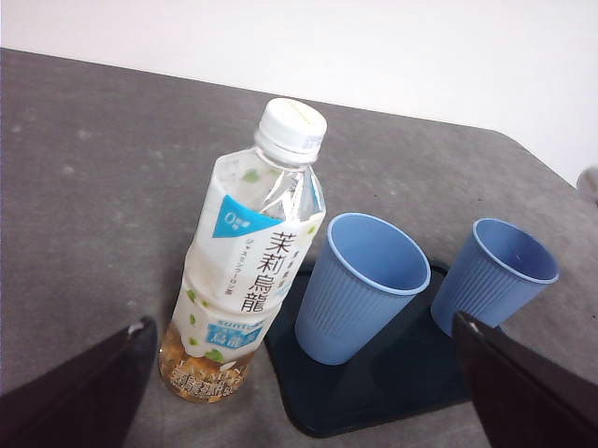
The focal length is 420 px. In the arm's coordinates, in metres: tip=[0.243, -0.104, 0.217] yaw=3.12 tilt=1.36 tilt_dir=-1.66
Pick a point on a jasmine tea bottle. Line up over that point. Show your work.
Jasmine tea bottle: pixel (247, 279)
Where the gripper would land: below the picture
Error right in the picture ≈ -0.014 m
Error up in the picture ≈ 0.084 m
Picture right, in the arm's axes = (cos(yaw), sin(yaw)) = (cos(3.12), sin(3.12)) = (-1.000, 0.022)
Picture up, in the arm's axes = (-sin(yaw), cos(yaw)) = (-0.022, -1.000)
Move = error right × picture right + error up × picture up = -0.014 × (-1.000, 0.022) + 0.084 × (-0.022, -1.000) = (0.012, -0.084) m
Target = tip + move = (0.243, -0.104) + (0.012, -0.084) = (0.255, -0.188) m
Distance to move = √(0.012² + (-0.084)²) = 0.085 m
Lined up before the move (within 0.02 m)? 0.085 ≥ 0.02, so no
